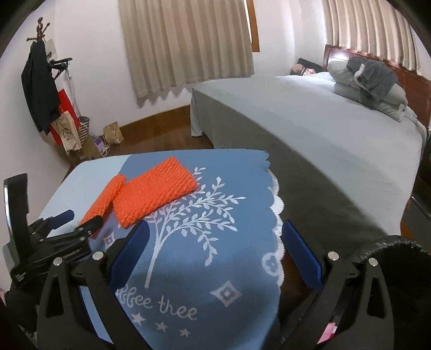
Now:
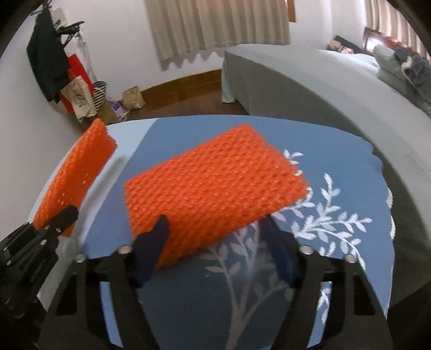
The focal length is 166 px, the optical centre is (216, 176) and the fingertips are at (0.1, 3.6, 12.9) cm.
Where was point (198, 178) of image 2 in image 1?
[137, 189]
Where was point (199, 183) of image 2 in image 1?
[137, 191]
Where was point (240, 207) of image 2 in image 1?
[157, 198]
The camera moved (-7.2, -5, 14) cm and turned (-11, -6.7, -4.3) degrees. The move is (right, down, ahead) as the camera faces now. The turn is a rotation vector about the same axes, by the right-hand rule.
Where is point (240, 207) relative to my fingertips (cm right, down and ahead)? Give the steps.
Match in image 1: (157, 198)
Lens distortion: too large to triangulate
Estimated depth: about 11.7 cm
Right of the camera = (x - centre x) * depth / focal length = (240 - 216) * 11.7 / 166 = 1.7 cm
Down from the camera = (y - centre y) * depth / focal length = (207 - 176) * 11.7 / 166 = 2.2 cm
From the fingertips = (right, down, depth) - fingertips = (1.7, 2.2, 11.7) - (0.1, 3.6, 12.9) = (1.6, -1.4, -1.2) cm
Between the fingers? maybe
